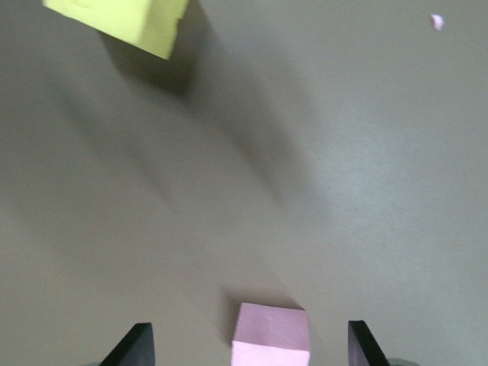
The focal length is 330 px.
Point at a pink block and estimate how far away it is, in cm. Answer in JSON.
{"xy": [270, 353], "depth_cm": 27.2}
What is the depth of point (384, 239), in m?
0.299
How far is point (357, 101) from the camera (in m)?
0.268
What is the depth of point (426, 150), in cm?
27.6
